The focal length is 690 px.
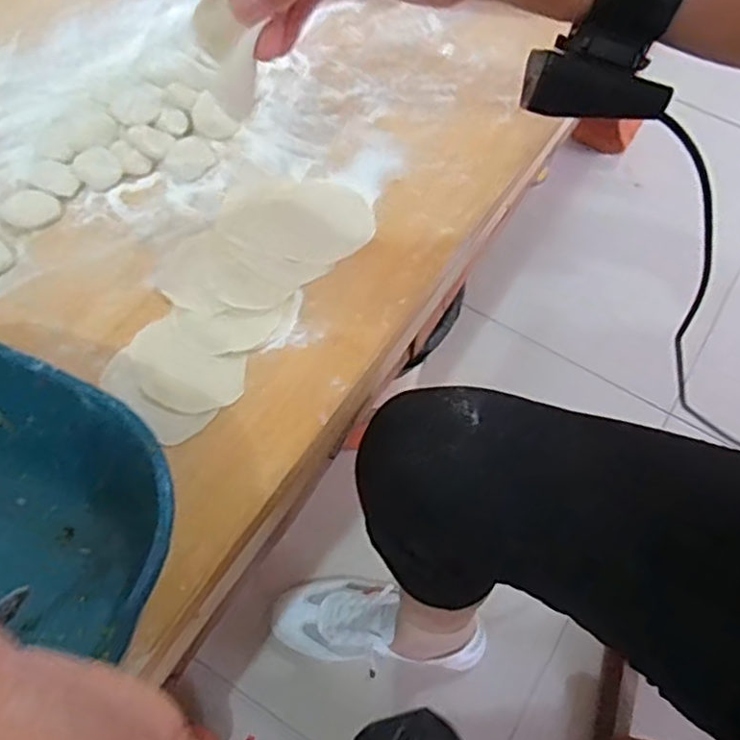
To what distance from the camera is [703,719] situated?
1.465ft

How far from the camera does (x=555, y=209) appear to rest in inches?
41.31

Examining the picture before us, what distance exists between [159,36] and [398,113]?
0.184 metres

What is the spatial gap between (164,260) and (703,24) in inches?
12.24

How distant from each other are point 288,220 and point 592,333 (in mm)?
675

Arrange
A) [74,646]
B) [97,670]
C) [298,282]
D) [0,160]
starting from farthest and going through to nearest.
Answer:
[0,160]
[298,282]
[74,646]
[97,670]

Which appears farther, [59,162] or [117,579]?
[59,162]

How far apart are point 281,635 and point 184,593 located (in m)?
0.448

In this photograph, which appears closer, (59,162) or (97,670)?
(97,670)

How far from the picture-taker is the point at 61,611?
1.079ft

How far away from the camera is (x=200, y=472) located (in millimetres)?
363

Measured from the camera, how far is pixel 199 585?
343 millimetres

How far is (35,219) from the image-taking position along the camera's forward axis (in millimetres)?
440

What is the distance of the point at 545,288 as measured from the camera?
1.028 meters

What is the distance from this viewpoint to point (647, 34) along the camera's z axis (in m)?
0.326

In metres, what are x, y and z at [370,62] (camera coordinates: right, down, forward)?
(0.001, -0.227, 0.523)

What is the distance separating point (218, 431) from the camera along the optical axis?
377 millimetres

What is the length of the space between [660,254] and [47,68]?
0.835 m

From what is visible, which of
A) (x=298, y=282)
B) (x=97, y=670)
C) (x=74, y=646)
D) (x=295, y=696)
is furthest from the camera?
(x=295, y=696)

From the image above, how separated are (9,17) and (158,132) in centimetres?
18.1

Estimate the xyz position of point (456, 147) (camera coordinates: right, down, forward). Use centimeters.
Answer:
(6.0, -15.2, 48.0)

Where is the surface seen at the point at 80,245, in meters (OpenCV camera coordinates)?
(-0.179, -0.077, 0.436)

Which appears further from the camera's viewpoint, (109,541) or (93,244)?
(93,244)
